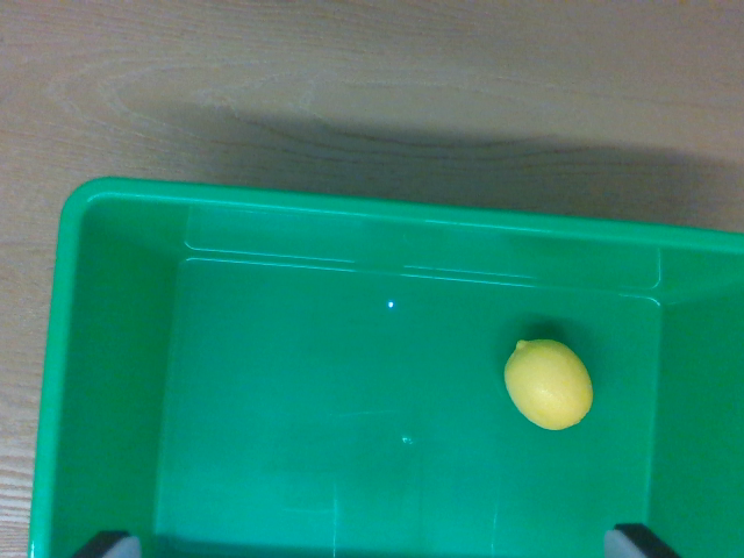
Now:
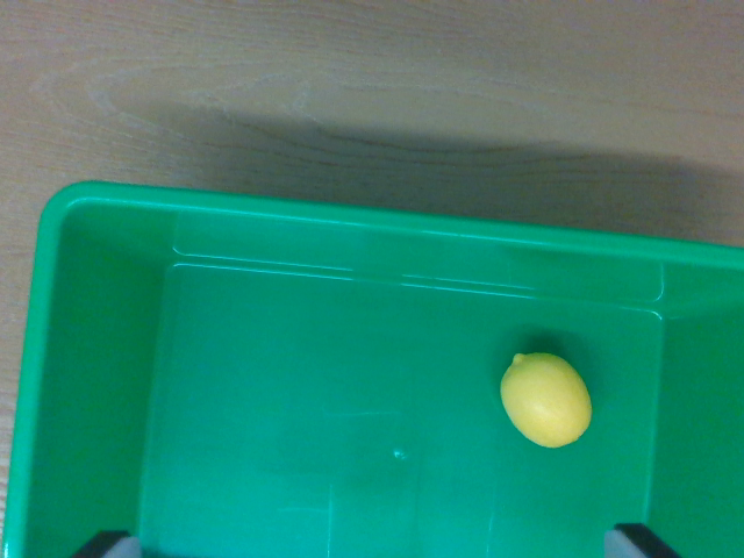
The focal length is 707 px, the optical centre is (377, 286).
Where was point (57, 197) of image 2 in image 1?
[77, 192]
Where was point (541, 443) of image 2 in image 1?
[544, 426]
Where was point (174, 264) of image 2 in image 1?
[187, 258]
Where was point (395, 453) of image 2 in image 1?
[403, 439]
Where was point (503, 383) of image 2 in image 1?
[507, 367]
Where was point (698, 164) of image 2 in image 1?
[692, 155]
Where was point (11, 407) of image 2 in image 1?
[30, 400]
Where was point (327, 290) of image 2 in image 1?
[334, 281]
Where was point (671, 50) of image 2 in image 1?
[665, 45]
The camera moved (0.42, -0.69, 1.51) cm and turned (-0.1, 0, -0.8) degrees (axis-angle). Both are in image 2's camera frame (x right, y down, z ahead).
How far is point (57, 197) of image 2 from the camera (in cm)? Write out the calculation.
In image 1: (77, 192)
Lens distortion: small
Corrected for the turn = (77, 192) rotated by (0.1, 0, 0.8) degrees = (78, 187)
Parallax in x = 78 - 57 = 21 px
Pixels from centre = 78 - 377 = -299 px
Depth = (focal length * move right - pixels from centre * move ahead) / parallax = (707 * 0.42 - (-299) * 1.51) / 21 = (296.94 - (-451.49)) / 21 = 748.43 / 21 = 35.6 cm
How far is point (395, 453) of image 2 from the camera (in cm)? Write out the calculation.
In image 1: (403, 439)
Lens distortion: small
Corrected for the turn = (403, 439) rotated by (0.1, 0, 0.8) degrees = (401, 438)
Parallax in y = 438 - 453 = -15 px
Pixels from centre = 438 - 286 = 152 px
Depth = (focal length * move down - pixels from centre * move ahead) / parallax = (707 * (-0.69) - 152 * 1.51) / (-15) = (-487.83 - 229.52) / (-15) = -717.35 / (-15) = 47.8 cm
